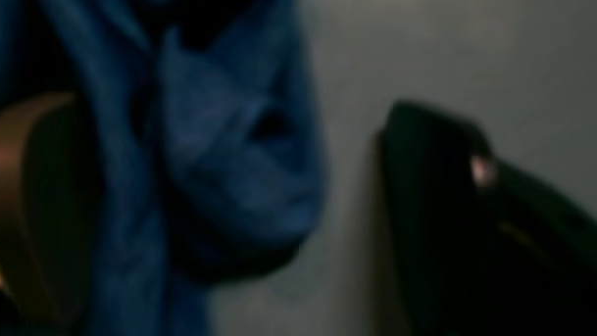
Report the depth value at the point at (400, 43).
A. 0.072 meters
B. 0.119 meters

B

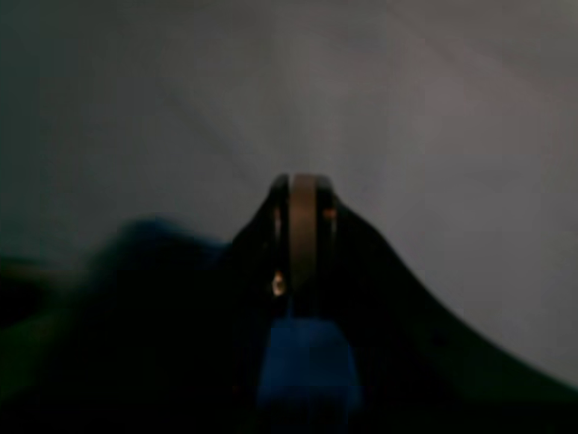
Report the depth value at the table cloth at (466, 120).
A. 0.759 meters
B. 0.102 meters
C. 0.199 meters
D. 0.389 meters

C

